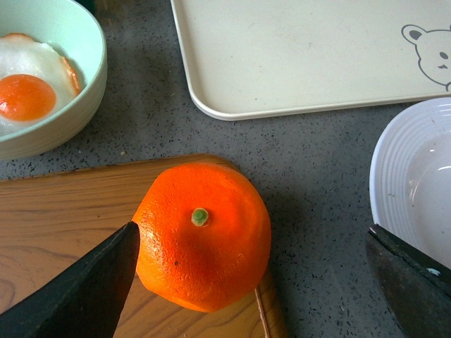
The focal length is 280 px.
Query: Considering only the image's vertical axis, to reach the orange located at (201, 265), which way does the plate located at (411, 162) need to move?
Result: down
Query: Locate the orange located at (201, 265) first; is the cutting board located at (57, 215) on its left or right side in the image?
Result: left
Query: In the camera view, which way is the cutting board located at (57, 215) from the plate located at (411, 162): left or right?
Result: left
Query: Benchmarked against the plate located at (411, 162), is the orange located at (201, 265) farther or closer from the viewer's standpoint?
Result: closer
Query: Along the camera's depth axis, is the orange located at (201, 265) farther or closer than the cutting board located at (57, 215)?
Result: closer
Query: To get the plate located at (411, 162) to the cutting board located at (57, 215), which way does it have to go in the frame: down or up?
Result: down
